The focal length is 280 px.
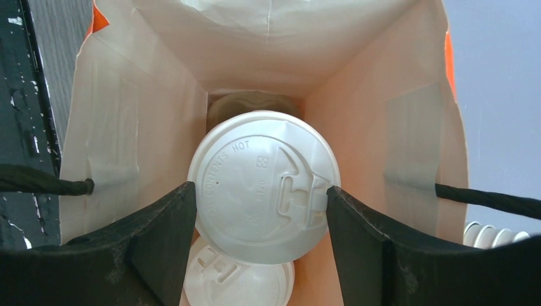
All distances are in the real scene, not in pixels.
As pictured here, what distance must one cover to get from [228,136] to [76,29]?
231 millimetres

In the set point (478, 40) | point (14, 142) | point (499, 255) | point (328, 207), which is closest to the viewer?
point (499, 255)

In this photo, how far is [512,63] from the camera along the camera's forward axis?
532 millimetres

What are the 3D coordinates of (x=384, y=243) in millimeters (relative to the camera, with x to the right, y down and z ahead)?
(32, 24, 76)

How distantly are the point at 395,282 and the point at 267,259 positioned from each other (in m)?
0.085

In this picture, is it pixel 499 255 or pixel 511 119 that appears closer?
pixel 499 255

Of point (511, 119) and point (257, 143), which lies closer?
point (257, 143)

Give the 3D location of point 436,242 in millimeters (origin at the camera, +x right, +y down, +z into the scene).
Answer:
(44, 23, 72)

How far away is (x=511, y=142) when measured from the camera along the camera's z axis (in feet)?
1.815

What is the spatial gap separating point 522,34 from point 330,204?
0.641 meters

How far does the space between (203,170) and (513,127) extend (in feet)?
2.189

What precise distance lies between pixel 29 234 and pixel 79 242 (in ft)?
0.815

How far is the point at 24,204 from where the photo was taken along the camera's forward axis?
246 millimetres

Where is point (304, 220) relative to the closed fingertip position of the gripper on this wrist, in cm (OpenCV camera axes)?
(2.3, 1.6, -0.3)

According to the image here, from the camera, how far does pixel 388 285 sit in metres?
0.074

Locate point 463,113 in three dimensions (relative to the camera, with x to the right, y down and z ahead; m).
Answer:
(0.440, -0.096, 0.613)

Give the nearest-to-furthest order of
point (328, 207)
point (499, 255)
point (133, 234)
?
point (499, 255), point (133, 234), point (328, 207)

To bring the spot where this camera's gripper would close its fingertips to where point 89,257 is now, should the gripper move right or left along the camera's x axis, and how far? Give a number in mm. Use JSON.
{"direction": "left", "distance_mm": 34}

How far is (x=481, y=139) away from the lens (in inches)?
23.32

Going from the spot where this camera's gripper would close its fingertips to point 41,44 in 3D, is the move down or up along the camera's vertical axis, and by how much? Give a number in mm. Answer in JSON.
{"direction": "up", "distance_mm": 120}

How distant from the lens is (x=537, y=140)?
0.522m

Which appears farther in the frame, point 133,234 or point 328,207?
point 328,207

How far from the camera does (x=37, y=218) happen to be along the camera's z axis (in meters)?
0.251

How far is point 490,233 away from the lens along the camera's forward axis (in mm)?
345

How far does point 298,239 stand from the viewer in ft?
0.476

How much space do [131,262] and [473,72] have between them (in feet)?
2.400

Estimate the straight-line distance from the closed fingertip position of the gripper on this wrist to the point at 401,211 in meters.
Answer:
0.083
